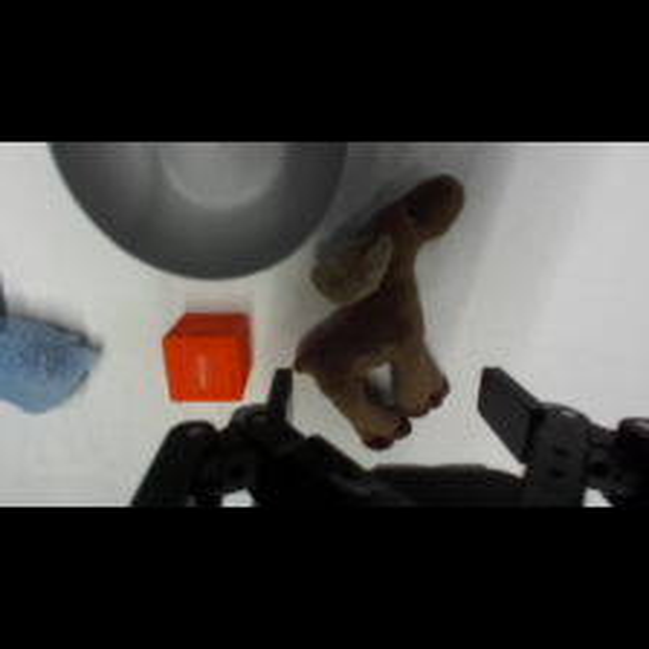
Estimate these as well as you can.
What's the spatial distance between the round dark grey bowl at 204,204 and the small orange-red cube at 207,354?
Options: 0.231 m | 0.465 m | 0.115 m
0.115 m
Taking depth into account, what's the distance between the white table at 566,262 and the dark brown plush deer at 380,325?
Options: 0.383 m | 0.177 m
0.177 m
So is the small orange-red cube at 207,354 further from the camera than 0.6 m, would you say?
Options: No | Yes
No
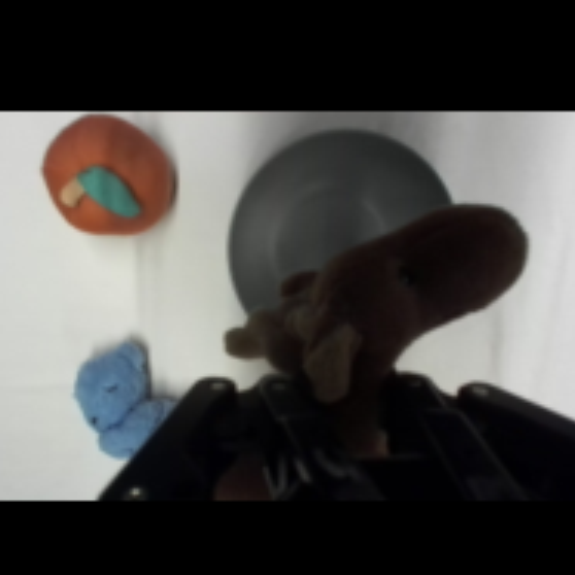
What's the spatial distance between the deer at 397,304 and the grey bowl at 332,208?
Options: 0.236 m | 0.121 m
0.236 m
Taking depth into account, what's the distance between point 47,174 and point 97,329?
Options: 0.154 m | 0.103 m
0.154 m
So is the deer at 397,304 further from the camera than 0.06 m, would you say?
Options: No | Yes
Yes
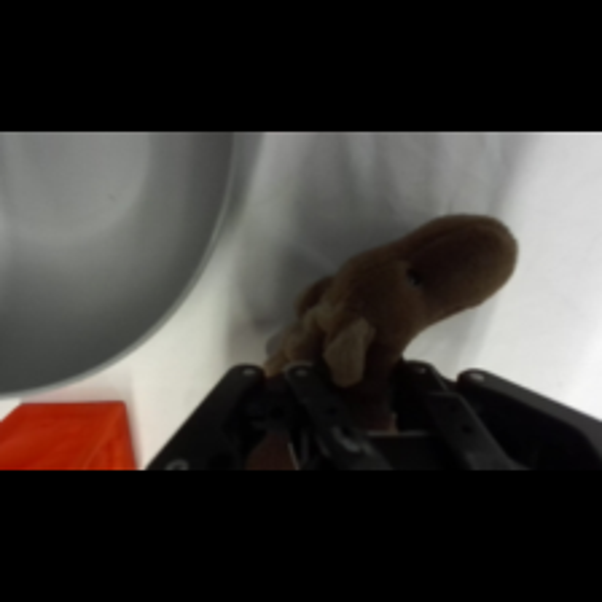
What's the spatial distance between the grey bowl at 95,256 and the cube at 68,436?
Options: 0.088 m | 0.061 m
0.088 m
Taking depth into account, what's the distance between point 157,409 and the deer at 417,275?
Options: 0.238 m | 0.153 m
0.153 m
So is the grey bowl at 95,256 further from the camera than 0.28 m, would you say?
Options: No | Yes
No
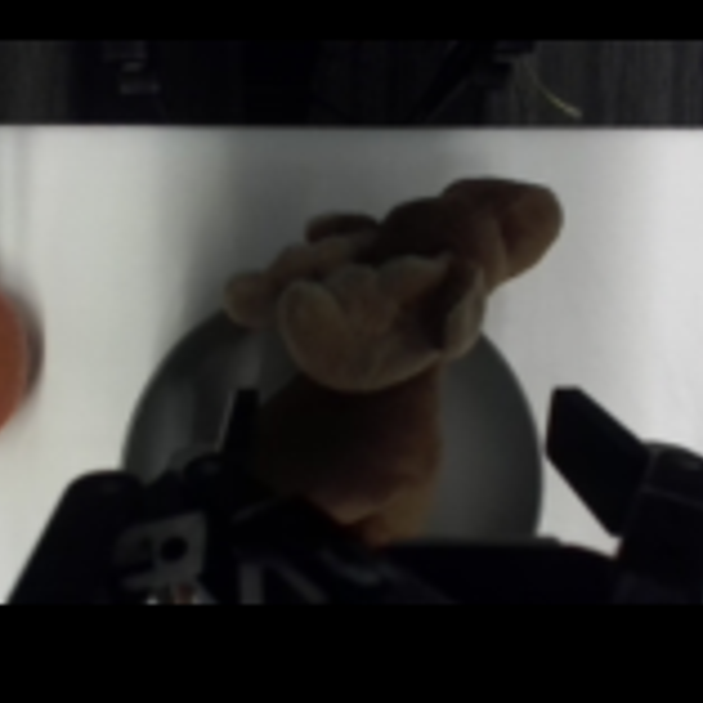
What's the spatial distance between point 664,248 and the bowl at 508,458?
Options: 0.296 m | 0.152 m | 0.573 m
0.152 m
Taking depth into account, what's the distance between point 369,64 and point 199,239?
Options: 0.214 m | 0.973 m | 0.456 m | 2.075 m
0.973 m
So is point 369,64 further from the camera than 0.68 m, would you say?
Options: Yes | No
Yes
